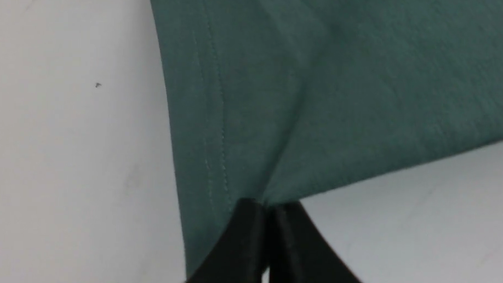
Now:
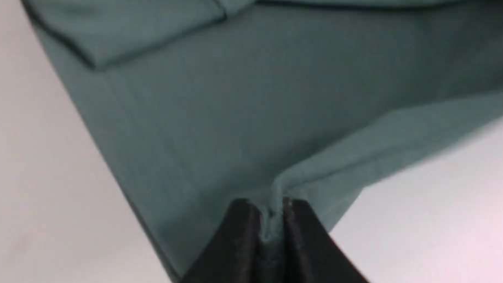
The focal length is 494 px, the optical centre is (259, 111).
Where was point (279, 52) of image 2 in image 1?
out of view
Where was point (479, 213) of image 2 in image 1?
out of view
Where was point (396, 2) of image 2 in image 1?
out of view
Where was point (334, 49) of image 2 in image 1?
out of view
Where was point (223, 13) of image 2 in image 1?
out of view
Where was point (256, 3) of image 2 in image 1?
out of view
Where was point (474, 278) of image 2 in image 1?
out of view
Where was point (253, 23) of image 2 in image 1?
out of view
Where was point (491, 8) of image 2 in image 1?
out of view
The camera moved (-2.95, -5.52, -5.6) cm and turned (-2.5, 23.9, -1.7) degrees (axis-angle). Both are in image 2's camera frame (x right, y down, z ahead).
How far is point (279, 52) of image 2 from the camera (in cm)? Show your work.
In image 1: out of view, so can't triangulate
Estimated depth ≈ 23.3 cm
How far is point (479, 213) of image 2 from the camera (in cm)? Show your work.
In image 1: out of view, so can't triangulate
Estimated depth ≈ 25.0 cm
